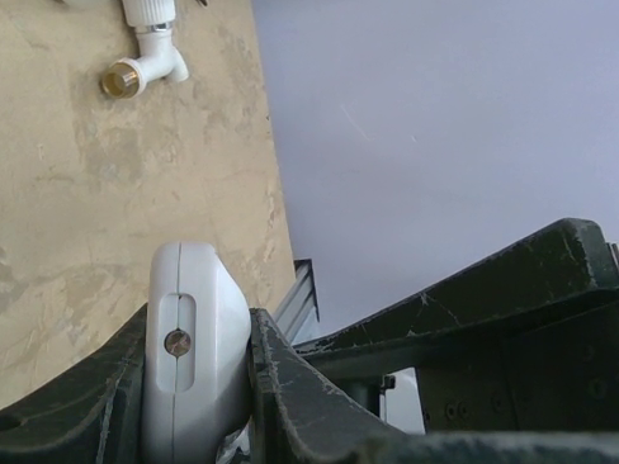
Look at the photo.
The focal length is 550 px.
foreground pick, the point at <269, 323> vs the point at <169, 296>	The point at <169, 296>.
deeper object, the point at <103, 170> vs the point at <340, 345>	The point at <103, 170>.
depth of the point at <510, 167>	713 millimeters.
depth reading for the point at <336, 99>	733 millimeters.
measured depth of the point at <617, 249>	158 millimeters.
